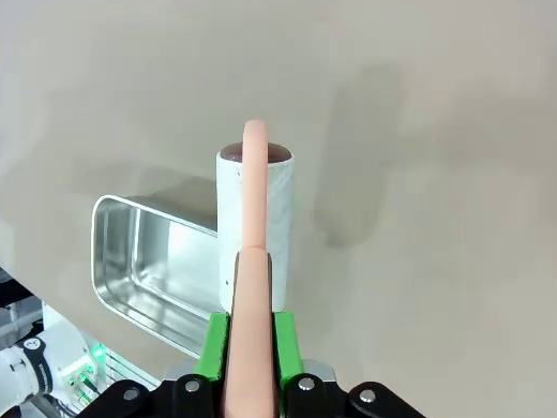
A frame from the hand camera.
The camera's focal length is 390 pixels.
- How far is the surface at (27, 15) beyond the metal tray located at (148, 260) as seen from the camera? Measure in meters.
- 0.066m
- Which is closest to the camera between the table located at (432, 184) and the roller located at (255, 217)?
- The roller
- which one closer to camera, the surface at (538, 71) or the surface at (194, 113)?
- The surface at (538, 71)
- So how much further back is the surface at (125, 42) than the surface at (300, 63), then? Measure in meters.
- 0.081m
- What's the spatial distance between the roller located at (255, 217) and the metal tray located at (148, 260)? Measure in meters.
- 0.288m
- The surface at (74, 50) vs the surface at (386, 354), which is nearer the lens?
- The surface at (386, 354)
